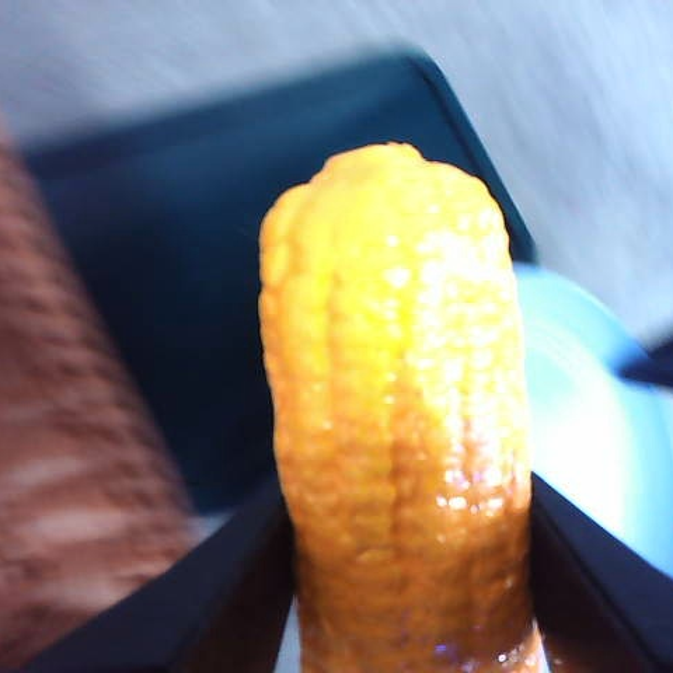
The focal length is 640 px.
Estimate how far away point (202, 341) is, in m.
0.278
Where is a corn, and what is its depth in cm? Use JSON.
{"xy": [398, 407], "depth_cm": 8.8}
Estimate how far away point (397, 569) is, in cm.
8.8
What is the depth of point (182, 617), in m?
0.076
